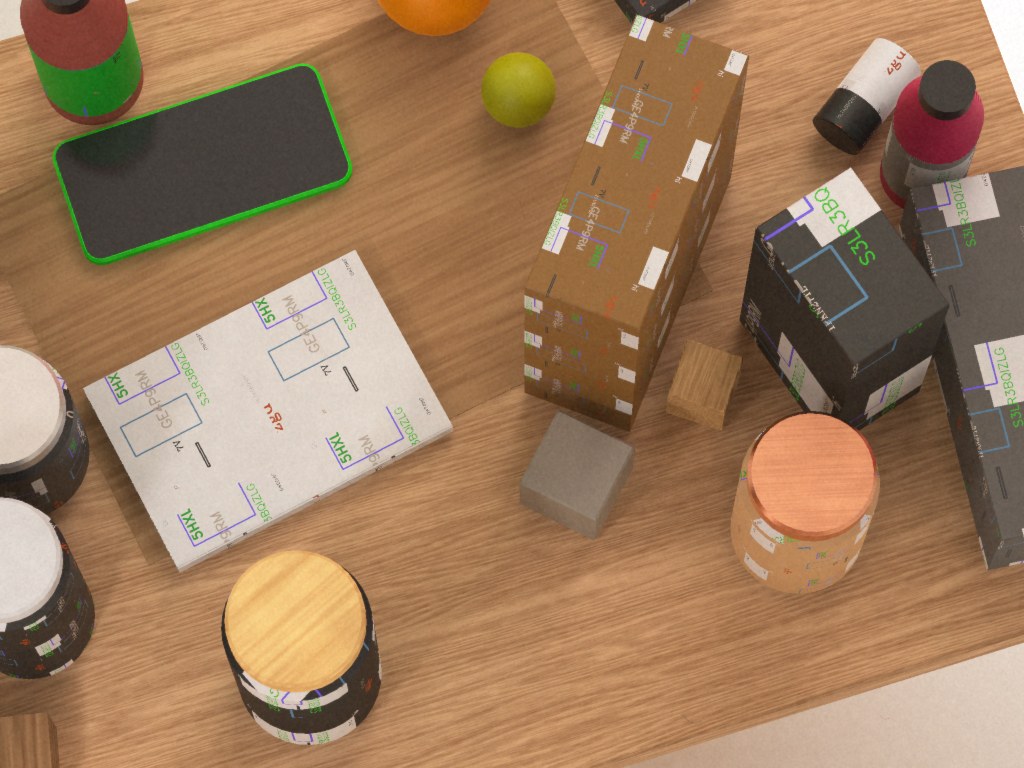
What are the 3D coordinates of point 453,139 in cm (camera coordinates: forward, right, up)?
(221.9, -3.4, 14.1)

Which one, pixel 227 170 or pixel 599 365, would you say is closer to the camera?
pixel 599 365

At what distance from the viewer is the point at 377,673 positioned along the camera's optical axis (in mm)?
2089

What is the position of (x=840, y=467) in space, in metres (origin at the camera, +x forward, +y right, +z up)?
(2.032, 0.173, -0.044)

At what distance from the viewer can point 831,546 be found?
80.33 inches

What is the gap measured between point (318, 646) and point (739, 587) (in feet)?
0.91

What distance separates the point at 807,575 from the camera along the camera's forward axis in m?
2.10

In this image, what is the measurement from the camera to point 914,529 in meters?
2.15

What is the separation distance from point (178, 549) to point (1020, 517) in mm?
465

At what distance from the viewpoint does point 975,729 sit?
9.184 ft

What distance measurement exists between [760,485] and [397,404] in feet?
0.79

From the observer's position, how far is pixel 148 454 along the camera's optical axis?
215.7cm

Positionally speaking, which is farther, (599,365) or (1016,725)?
(1016,725)

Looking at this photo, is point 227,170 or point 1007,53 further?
point 1007,53

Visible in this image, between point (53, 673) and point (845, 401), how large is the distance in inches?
18.15

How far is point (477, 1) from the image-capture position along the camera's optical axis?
219.3cm

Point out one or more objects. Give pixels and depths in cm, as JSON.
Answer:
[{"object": "phone", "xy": [202, 164], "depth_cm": 220.7}, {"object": "block", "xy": [704, 384], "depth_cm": 213.9}]

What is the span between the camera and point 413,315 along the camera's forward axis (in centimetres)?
219.0
